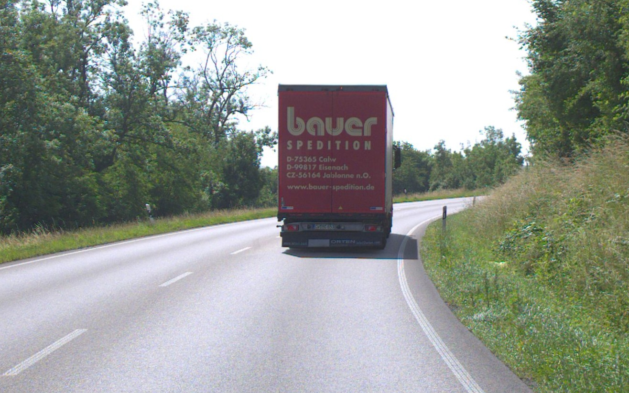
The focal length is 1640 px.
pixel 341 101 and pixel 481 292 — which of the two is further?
pixel 341 101

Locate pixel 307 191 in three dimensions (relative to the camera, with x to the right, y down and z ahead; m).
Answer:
(-0.16, -0.12, 37.63)

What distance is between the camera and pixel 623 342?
15.4 m

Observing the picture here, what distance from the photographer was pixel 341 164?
37.6 meters

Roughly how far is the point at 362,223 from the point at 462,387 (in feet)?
81.5

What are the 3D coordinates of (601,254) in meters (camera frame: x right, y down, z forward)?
(3.90, 0.78, 22.29)

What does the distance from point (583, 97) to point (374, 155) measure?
943 centimetres

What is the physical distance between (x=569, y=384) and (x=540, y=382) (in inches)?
34.5

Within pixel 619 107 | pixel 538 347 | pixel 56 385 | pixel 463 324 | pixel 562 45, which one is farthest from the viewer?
pixel 562 45

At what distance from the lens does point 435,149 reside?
37544 mm

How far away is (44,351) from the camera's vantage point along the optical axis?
49.7 ft

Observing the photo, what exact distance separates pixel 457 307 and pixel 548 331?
409 cm

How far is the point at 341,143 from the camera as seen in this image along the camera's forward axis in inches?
1478

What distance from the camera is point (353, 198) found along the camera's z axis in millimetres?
37555

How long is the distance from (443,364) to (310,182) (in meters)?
23.3

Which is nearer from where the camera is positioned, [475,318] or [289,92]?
[475,318]

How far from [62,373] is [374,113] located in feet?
80.4

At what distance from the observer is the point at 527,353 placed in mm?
15030

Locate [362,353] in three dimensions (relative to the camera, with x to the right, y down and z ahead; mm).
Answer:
(443, 1454, 15306)

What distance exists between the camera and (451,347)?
1596 cm

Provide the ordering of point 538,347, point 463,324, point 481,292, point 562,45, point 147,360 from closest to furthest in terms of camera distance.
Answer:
point 147,360, point 538,347, point 463,324, point 481,292, point 562,45

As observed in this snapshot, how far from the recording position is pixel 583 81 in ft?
146

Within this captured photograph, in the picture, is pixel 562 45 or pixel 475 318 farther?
pixel 562 45
